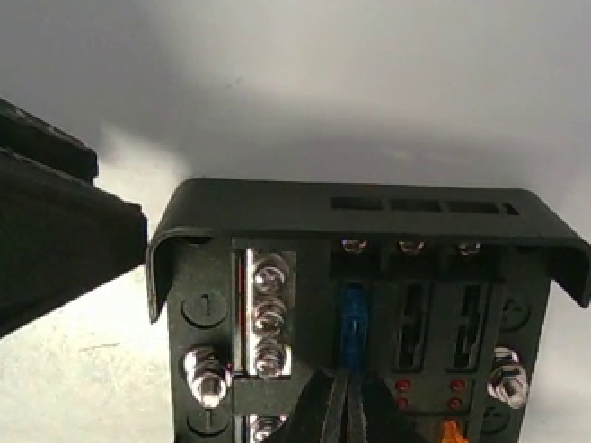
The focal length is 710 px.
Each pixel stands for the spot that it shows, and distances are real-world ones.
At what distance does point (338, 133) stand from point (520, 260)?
0.05 meters

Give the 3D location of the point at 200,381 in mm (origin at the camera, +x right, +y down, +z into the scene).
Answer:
(-20, 35, 152)

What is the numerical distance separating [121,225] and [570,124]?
0.10 m

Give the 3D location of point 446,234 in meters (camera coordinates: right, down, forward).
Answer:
(0.029, 0.002, 0.132)

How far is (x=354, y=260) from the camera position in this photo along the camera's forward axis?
0.14 metres

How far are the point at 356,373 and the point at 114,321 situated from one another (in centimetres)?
6.9

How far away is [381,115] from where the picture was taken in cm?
15.8

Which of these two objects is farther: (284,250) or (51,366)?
(51,366)

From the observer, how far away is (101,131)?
0.523 feet

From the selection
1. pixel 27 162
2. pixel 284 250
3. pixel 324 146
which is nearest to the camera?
pixel 27 162

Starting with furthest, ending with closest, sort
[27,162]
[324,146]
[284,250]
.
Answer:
[324,146]
[284,250]
[27,162]

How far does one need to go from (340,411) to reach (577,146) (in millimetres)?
90

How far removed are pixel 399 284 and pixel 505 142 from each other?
44mm

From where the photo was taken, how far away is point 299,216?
0.456 ft

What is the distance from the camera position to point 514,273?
0.15 meters

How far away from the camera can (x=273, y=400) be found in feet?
0.50

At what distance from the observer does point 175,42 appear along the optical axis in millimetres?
153

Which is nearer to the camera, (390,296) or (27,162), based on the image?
(27,162)

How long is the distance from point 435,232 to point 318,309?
30 millimetres

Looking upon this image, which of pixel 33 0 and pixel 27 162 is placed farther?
pixel 33 0

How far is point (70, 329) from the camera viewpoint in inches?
6.94

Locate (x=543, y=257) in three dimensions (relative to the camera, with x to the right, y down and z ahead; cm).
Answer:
(5.3, 0.8, 14.6)

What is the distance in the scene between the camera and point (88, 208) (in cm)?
11.9
